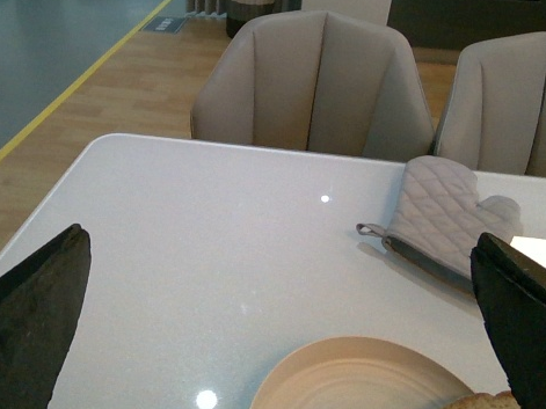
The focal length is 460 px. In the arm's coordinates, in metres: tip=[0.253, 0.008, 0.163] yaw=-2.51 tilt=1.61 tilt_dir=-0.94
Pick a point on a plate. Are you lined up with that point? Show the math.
Plate: at (354, 378)
Spot straight below the gripper: below the image
Error right in the image ≈ 0.112 m
Error up in the image ≈ 0.203 m
Image right, in the arm's axes = (cos(yaw), sin(yaw)) = (cos(-2.51), sin(-2.51)) = (-0.807, -0.590)
Image up, in the arm's axes = (-sin(yaw), cos(yaw)) = (0.590, -0.807)
Move = error right × image right + error up × image up = 0.112 × (-0.807, -0.590) + 0.203 × (0.590, -0.807) = (0.029, -0.230) m
New position = tip + move = (0.253, 0.008) + (0.029, -0.230) = (0.282, -0.222) m
Distance to move = √(0.029² + (-0.230)²) = 0.232 m
Lined up (within 0.02 m)? 0.232 ≥ 0.02, so no
